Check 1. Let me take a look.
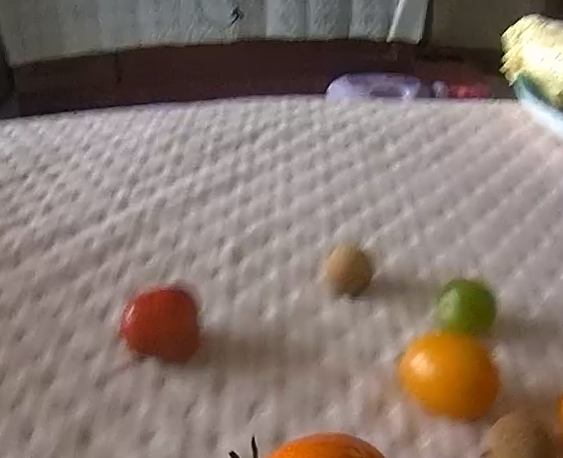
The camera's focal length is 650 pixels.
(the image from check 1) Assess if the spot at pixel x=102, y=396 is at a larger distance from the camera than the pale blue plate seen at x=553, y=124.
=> no
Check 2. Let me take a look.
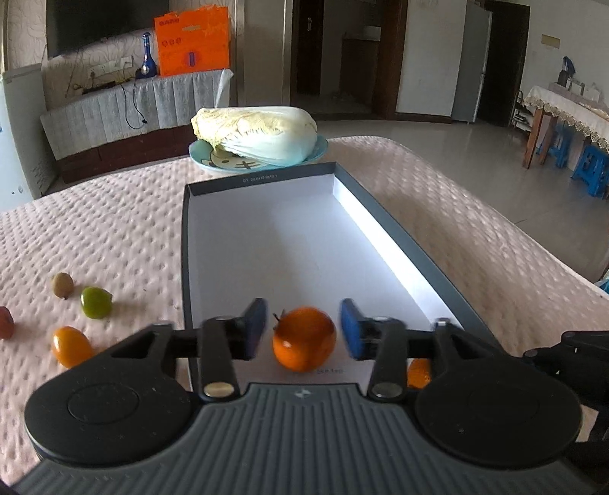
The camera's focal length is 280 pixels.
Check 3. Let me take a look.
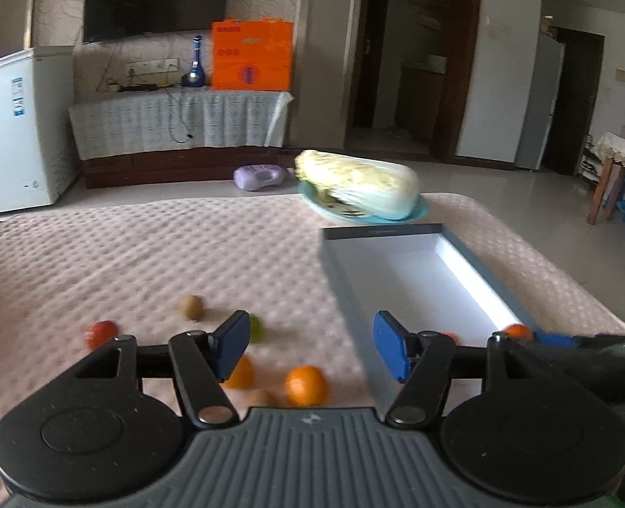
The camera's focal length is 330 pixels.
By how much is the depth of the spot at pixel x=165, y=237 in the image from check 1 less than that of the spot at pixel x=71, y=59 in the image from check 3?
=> 93.2 cm
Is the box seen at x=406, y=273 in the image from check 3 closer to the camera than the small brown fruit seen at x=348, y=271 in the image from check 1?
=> no
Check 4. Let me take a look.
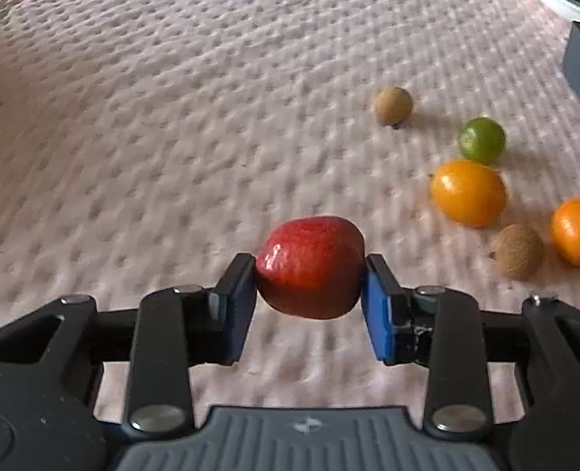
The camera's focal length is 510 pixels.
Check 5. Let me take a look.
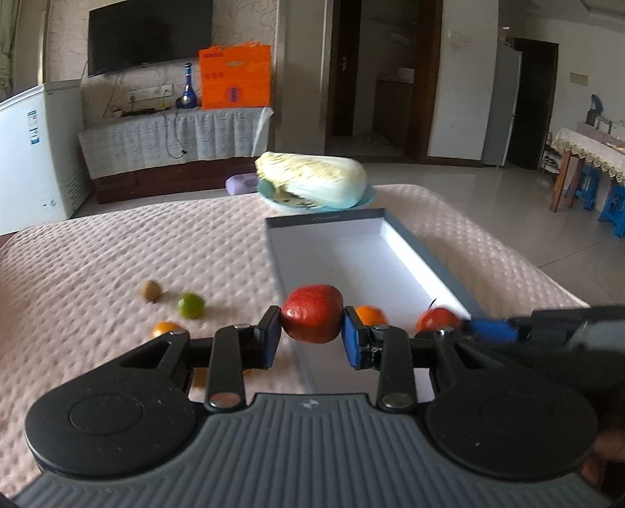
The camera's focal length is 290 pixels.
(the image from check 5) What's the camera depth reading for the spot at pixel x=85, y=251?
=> 35.2 cm
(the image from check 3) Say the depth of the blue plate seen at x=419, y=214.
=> 47.8 cm
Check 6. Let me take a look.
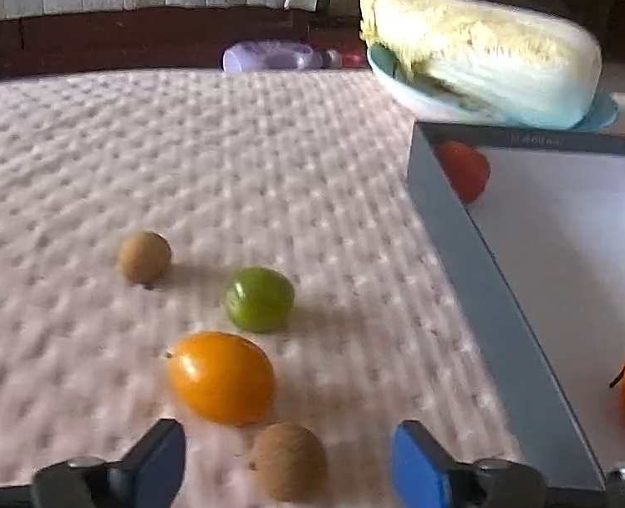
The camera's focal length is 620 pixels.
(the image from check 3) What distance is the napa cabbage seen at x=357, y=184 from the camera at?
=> 47.1 cm
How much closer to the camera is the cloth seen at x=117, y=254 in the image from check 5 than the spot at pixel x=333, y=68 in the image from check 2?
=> 265.0 cm
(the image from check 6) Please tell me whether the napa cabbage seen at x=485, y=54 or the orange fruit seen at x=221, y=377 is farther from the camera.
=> the napa cabbage
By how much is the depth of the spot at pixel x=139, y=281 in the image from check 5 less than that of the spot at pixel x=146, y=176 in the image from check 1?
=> 10.9 cm
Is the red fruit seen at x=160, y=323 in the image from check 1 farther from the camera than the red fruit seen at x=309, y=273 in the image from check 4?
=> yes
